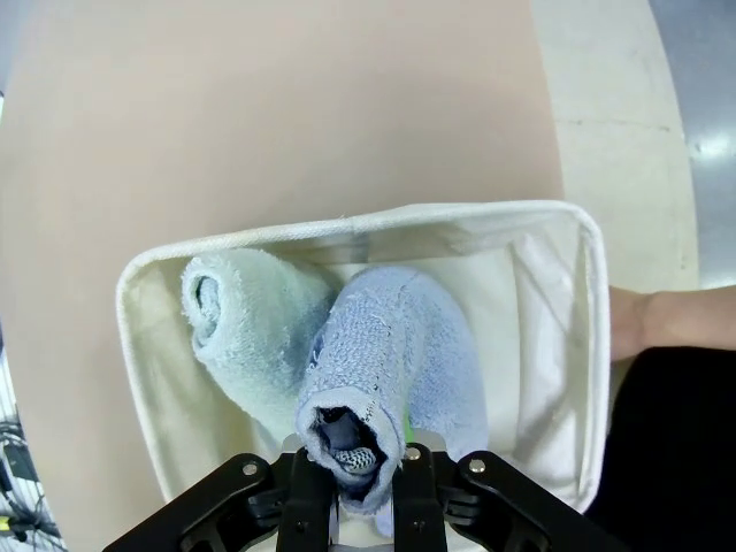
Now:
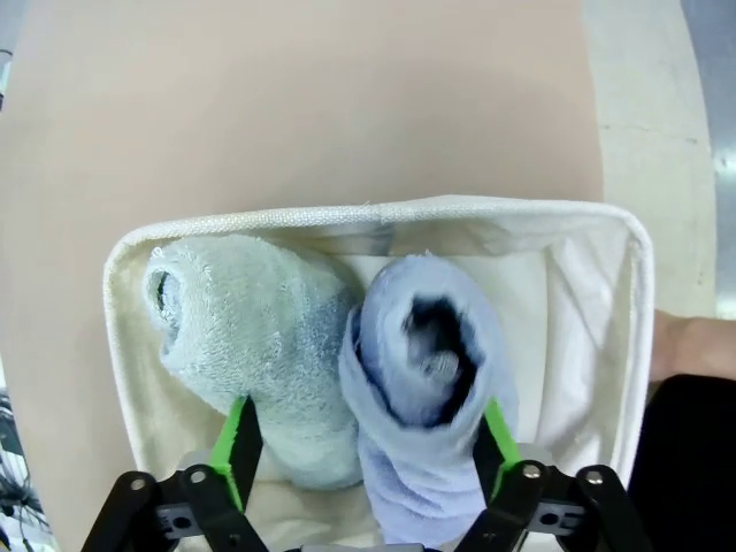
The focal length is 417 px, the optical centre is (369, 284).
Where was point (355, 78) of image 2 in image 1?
[327, 102]
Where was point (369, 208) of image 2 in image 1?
[343, 221]
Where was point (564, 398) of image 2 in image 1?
[540, 381]
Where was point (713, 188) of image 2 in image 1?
[689, 173]
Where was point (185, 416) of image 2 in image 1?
[194, 417]
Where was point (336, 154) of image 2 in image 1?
[314, 173]
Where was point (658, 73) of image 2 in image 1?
[627, 65]
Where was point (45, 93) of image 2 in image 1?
[38, 129]
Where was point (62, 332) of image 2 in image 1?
[70, 353]
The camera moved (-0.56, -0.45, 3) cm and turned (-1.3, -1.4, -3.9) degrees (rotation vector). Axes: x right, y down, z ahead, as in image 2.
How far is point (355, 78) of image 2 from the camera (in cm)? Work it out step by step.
In image 1: (327, 102)
Lens distortion: too large to triangulate
Depth by eye ≈ 29.4 cm
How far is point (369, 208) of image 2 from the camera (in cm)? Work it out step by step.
In image 1: (343, 221)
Lens distortion: small
With the camera's turn undone = (343, 221) rotated by (1.3, 1.4, 3.9) degrees = (358, 210)
Parallax in x = 358 - 369 = -11 px
Pixels from centre = 358 - 369 = -11 px
Depth = (focal length × move right - pixels from centre × move ahead) / parallax = (417 × (-0.56) - (-11) × 3) / (-11) = (-233.52 - (-33)) / (-11) = -200.52 / (-11) = 18.2 cm
